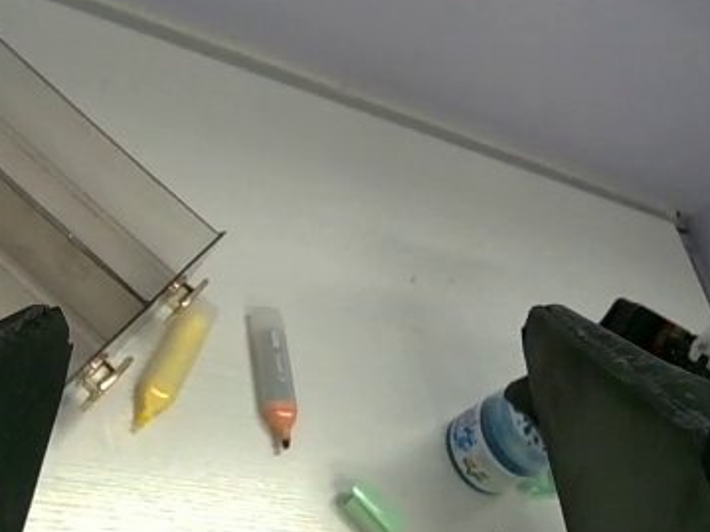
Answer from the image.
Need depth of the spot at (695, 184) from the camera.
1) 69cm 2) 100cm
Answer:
2
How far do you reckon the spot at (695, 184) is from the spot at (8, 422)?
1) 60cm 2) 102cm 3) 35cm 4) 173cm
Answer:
2
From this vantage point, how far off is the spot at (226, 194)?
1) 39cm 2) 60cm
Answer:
2
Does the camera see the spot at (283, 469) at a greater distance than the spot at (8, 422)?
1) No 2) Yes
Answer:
2
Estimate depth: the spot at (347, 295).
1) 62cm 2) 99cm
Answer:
1
